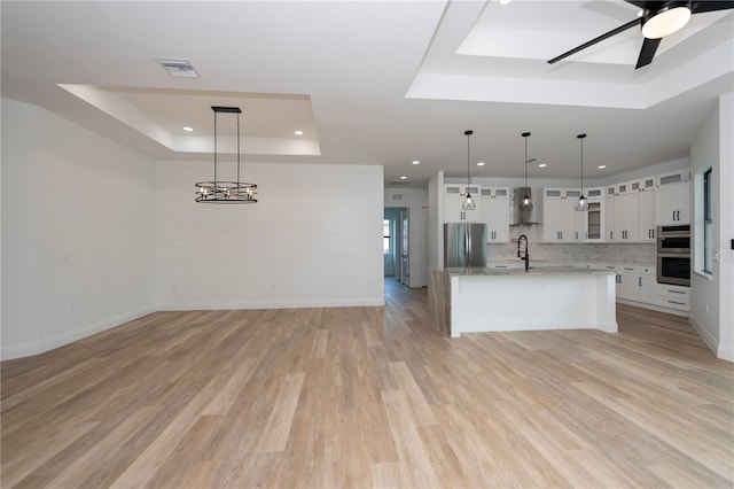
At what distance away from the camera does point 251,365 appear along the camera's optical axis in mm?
3322

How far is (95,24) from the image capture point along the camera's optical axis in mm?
2277

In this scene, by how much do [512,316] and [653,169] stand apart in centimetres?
536

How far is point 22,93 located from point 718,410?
7.35 m

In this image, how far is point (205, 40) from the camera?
2.45 meters

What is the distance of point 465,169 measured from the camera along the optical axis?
6867 mm

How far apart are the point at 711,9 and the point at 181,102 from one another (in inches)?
215

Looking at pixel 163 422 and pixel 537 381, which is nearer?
pixel 163 422

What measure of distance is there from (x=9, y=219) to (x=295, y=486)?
4.63 m

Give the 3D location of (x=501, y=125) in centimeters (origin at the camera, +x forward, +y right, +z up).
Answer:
(428, 193, 170)

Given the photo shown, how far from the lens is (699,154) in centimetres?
443

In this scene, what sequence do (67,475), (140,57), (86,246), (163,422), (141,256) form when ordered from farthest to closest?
(141,256) → (86,246) → (140,57) → (163,422) → (67,475)

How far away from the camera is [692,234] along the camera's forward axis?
15.4ft

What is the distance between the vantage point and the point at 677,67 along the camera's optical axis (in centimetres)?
338

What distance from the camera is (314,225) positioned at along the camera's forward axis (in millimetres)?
6406

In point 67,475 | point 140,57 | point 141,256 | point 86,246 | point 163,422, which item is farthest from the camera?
point 141,256

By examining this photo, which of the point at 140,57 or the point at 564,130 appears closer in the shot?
the point at 140,57

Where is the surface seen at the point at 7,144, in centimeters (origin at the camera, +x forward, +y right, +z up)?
(355, -428, 120)

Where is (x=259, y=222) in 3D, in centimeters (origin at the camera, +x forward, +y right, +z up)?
(628, -226, 47)

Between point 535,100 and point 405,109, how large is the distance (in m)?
1.54

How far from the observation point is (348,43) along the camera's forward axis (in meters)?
2.45

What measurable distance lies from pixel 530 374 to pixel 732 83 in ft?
12.5

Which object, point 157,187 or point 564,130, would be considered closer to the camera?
point 564,130
